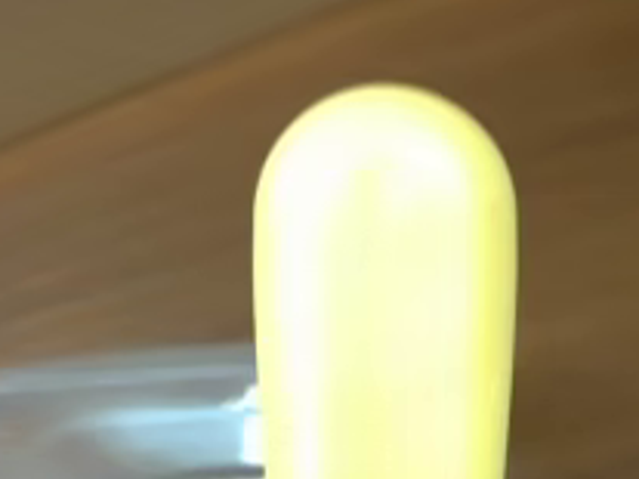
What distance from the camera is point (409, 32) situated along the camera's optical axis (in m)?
0.431

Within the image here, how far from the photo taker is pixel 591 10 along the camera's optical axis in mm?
399

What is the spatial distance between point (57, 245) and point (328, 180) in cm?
40.4

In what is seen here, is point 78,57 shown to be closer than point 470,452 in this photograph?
No

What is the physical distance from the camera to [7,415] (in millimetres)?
308

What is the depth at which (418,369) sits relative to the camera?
72 millimetres

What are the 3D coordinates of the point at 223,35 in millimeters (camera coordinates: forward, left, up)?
(460, 42, 90)

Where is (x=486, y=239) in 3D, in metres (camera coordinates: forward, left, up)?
(0.071, -0.012, 0.000)

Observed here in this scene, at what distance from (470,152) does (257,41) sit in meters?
0.402

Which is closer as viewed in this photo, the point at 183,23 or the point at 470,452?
the point at 470,452

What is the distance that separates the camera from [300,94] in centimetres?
43.9

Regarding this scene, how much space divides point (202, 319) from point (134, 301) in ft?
0.118

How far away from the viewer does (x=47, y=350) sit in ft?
1.420

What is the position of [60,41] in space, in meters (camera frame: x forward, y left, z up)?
(0.450, 0.111, 0.085)

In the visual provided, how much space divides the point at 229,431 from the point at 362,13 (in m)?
0.203

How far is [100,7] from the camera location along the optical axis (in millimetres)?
436

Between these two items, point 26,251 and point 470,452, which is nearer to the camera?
point 470,452

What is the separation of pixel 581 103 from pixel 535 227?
0.176 ft

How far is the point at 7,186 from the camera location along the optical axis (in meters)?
0.487

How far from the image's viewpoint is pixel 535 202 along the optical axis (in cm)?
37.1

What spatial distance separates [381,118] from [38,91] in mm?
428
